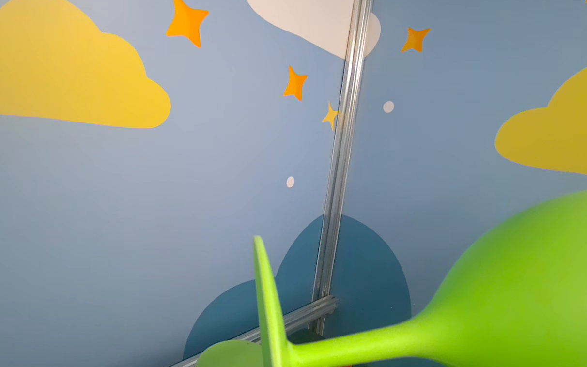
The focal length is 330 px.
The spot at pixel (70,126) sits 0.421 metres from the camera.
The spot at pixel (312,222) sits 0.839 metres from the camera.
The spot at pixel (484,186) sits 0.647 metres from the camera.
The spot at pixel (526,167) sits 0.606 metres from the camera.
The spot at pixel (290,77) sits 0.692 metres from the camera.
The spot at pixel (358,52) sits 0.809 metres from the camera.
